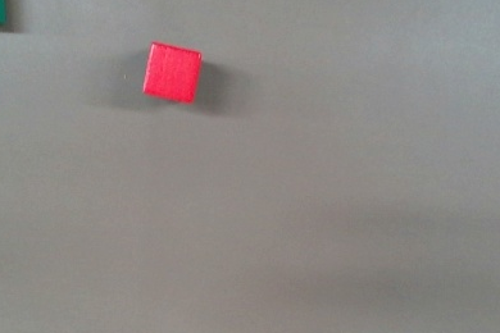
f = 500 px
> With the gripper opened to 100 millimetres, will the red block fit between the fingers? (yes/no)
Yes
